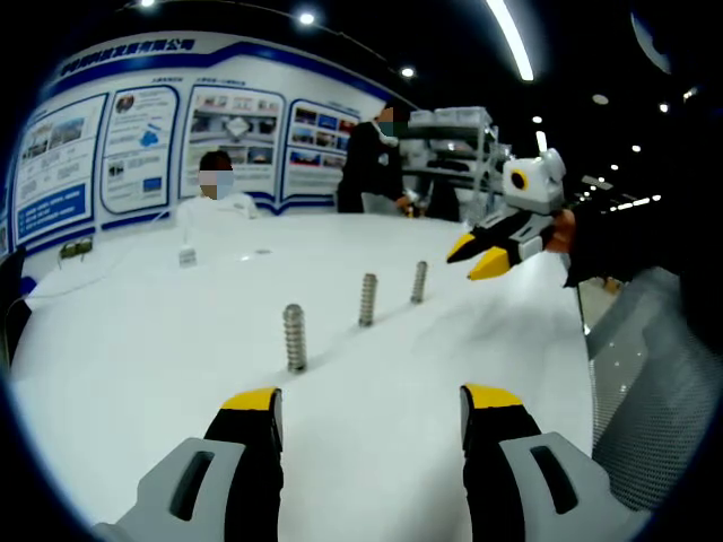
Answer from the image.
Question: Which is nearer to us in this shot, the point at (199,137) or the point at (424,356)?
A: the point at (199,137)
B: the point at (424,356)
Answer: B

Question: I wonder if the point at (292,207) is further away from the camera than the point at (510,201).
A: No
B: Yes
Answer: B

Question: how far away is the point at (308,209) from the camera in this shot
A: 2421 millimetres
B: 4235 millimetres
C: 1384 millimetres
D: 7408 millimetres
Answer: A

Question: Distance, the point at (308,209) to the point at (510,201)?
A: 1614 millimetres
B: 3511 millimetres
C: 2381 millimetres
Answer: C

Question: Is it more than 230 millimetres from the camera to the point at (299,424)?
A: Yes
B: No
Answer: B

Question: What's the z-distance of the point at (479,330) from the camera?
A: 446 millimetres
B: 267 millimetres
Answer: B

